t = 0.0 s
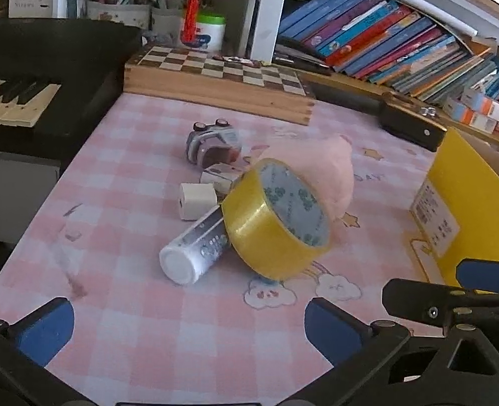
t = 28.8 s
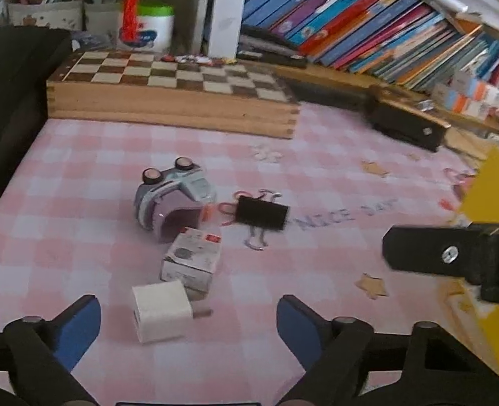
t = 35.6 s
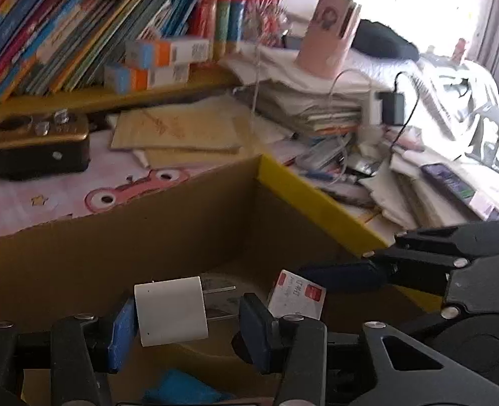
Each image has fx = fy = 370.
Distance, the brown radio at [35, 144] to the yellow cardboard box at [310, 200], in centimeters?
31.6
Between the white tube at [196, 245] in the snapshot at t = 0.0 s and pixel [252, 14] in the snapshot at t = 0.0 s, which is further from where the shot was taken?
pixel [252, 14] in the snapshot at t = 0.0 s
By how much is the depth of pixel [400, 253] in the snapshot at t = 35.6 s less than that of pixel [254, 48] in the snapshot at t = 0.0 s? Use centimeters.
43.7
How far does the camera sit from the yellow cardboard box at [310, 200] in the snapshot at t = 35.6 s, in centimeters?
27.7
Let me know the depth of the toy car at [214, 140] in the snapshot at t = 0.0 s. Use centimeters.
37.9
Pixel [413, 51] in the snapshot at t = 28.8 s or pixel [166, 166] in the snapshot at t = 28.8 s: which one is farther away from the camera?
pixel [413, 51] in the snapshot at t = 28.8 s
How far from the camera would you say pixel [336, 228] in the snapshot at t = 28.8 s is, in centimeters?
32.1
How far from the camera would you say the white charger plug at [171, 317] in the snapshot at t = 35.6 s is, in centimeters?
13.3
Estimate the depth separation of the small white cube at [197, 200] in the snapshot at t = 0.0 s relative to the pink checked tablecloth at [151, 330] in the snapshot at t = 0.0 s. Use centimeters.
8.6
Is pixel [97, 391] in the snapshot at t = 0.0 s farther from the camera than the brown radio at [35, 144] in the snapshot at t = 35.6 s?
no
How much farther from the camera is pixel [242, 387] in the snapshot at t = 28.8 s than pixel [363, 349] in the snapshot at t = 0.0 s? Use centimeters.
10.3
